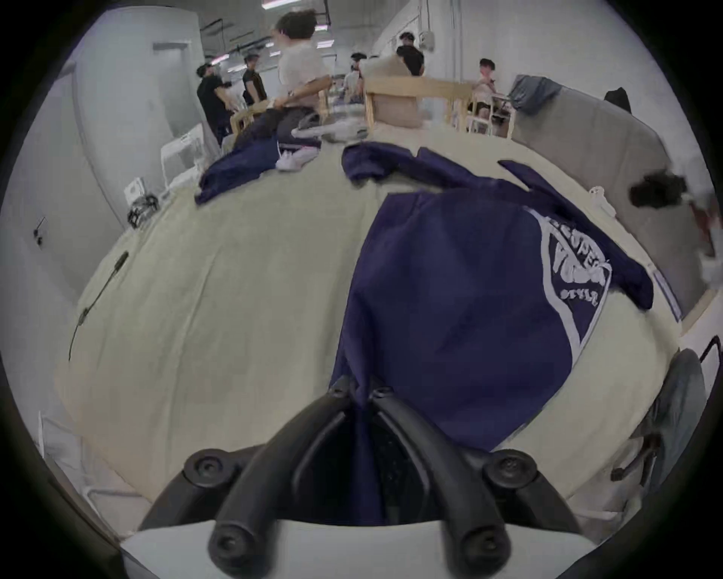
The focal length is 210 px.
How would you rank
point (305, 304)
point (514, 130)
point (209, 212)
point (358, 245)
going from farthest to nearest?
1. point (514, 130)
2. point (209, 212)
3. point (358, 245)
4. point (305, 304)

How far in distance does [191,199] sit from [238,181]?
202 millimetres

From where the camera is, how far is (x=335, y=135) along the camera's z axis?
60.4 centimetres

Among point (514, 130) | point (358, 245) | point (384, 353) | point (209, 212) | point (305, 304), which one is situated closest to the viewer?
point (384, 353)

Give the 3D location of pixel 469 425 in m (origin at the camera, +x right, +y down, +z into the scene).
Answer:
(0.076, 0.096, 0.121)

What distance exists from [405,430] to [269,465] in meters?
0.047

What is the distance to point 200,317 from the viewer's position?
0.215 m

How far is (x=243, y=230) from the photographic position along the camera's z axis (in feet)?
1.045

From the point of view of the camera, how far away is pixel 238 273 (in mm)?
255

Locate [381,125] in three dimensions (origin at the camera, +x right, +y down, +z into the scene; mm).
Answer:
(98, -817, 858)

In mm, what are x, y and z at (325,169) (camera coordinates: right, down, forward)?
(-84, -282, 446)

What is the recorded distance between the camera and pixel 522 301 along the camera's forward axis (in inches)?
6.26

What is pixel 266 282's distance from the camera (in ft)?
0.787

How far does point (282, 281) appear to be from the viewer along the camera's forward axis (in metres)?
0.238

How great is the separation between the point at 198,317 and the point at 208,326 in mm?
27

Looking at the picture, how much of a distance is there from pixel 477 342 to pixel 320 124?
82.0 cm

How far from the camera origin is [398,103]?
0.697 m

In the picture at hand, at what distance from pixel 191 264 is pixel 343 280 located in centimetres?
27.2

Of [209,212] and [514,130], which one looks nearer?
[209,212]

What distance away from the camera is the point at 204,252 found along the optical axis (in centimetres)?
29.6

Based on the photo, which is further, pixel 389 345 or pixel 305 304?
pixel 305 304

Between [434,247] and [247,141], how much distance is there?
1.207 m

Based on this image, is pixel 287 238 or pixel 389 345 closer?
pixel 389 345
